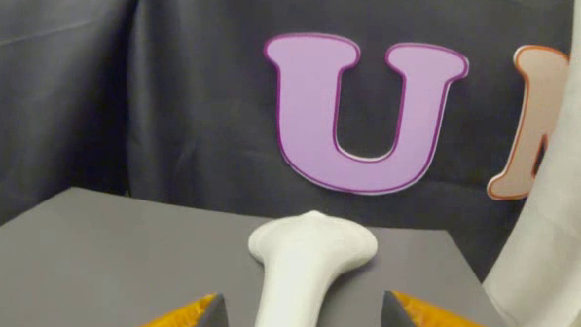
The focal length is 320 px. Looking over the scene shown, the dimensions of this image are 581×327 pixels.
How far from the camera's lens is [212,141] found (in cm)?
54.0

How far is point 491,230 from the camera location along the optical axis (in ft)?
1.590

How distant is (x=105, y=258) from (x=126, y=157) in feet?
1.049

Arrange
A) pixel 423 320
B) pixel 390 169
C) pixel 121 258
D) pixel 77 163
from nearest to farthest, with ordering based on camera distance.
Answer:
pixel 423 320 < pixel 121 258 < pixel 77 163 < pixel 390 169

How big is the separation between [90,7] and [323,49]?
1.258ft

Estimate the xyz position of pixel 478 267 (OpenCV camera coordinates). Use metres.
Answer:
(0.365, 0.232, 0.515)

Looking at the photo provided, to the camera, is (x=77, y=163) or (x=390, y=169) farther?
(x=390, y=169)

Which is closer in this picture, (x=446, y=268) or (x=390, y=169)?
(x=446, y=268)

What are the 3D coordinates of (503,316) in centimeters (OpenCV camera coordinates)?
(17.1, 14.3, 18.7)

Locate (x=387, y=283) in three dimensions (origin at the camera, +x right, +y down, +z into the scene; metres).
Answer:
(0.080, 0.115, 0.240)

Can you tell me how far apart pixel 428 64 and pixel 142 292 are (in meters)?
0.491

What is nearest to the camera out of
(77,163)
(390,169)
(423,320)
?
(423,320)

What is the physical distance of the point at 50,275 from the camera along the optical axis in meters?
0.196

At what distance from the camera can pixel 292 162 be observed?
1.787 feet

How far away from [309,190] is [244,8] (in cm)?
37.4

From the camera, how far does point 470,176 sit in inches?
18.44

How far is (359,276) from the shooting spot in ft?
0.820

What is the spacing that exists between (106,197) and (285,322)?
32.0 cm

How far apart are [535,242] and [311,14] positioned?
1.510 feet

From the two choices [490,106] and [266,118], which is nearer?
[490,106]

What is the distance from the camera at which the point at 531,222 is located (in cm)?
19.0

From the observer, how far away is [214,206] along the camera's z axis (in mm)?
581

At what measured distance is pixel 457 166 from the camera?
471mm
